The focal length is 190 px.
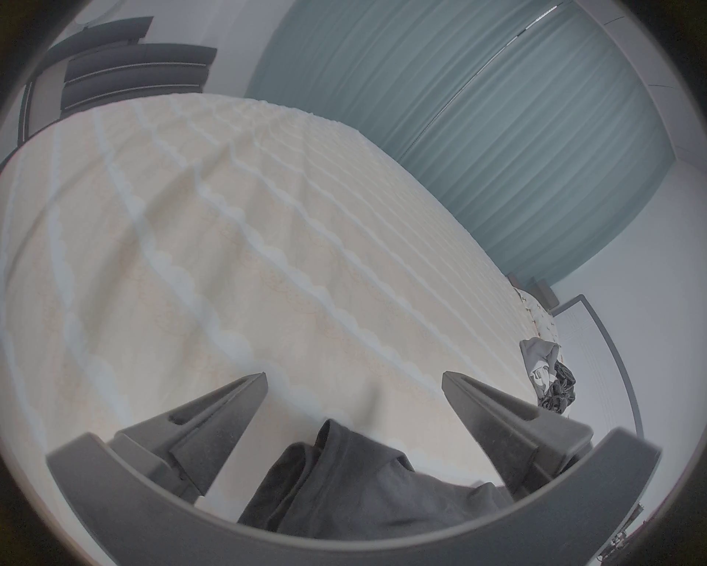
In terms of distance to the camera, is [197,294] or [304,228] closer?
[197,294]

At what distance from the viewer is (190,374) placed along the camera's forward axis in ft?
0.261

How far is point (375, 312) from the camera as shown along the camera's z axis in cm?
19.7

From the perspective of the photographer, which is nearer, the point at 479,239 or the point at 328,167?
the point at 328,167

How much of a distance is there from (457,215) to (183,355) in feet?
5.324

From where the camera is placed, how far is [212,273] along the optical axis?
11.7 cm

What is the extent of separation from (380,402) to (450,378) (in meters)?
0.081

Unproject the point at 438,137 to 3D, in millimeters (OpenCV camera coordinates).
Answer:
(587, -989, 1038)

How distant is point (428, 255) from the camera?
0.382m

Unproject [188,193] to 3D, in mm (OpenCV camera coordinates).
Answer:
(-155, -85, 136)

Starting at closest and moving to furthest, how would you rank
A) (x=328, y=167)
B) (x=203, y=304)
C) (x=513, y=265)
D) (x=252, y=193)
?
(x=203, y=304), (x=252, y=193), (x=328, y=167), (x=513, y=265)

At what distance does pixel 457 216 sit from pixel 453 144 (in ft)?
1.746

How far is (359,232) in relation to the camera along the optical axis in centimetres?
27.0

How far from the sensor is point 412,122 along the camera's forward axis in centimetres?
103.5

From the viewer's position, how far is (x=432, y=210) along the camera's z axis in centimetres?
70.8

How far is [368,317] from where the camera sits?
0.187m

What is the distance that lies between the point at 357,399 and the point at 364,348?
45 millimetres

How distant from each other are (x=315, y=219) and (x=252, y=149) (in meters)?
0.173

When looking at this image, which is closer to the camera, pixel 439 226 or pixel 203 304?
pixel 203 304

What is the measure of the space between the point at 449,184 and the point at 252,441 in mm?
1571

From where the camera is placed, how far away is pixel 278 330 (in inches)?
5.06

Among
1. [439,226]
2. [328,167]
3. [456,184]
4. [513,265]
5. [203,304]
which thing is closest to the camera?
[203,304]

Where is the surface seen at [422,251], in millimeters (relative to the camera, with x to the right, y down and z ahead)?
(143, -65, 375)
